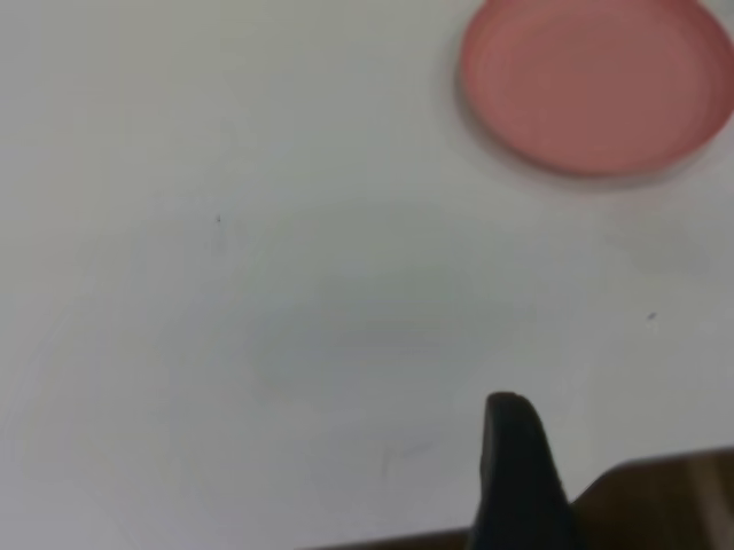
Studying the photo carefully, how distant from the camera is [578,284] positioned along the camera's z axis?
40.3 cm

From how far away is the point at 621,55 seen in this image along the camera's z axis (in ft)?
1.585

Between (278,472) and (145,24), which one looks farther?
(145,24)

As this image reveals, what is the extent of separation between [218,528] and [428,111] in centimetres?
28.6

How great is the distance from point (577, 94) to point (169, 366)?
31.1 centimetres

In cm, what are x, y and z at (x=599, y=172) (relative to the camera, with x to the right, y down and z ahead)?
(14.0, -7.0, 44.1)

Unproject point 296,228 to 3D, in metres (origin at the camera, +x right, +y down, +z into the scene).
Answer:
(-0.047, -0.033, 0.426)

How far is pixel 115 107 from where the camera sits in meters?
0.473

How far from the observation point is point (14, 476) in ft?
1.198

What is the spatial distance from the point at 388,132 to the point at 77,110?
0.681 feet

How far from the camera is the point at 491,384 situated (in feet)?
1.241

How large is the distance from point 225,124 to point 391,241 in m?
0.141

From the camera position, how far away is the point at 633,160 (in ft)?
1.459

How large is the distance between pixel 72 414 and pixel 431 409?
19.0cm

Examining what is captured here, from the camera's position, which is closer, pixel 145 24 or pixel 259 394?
pixel 259 394

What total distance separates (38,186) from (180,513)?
0.229 m

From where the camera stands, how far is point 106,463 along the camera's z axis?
36.3cm

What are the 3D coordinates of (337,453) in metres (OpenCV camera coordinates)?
(-0.019, 0.087, 0.361)

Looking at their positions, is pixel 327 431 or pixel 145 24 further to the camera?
pixel 145 24

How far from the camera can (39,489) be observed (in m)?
0.361

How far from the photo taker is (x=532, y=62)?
0.481m
